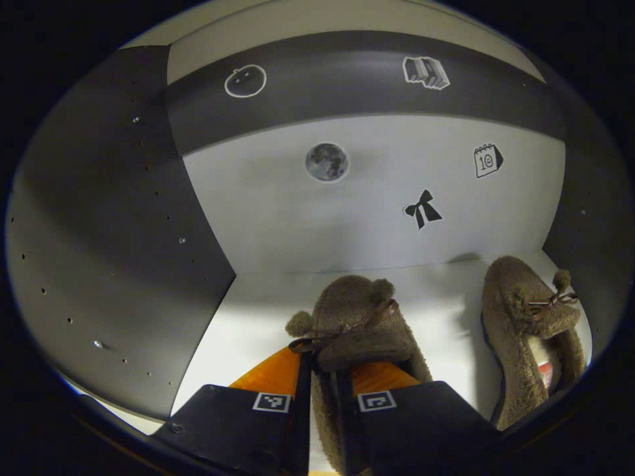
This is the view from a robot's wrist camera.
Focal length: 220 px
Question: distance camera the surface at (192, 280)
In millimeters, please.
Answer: 205 mm or so.

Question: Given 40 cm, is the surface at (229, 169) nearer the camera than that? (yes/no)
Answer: Yes

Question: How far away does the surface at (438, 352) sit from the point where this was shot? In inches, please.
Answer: Roughly 5.6 in.

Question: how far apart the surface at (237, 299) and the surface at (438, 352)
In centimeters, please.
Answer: My estimate is 24.5 cm.

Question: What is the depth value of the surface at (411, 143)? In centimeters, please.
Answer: 16.1 cm, roughly.

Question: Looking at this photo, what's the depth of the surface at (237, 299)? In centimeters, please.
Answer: 25.4 cm.

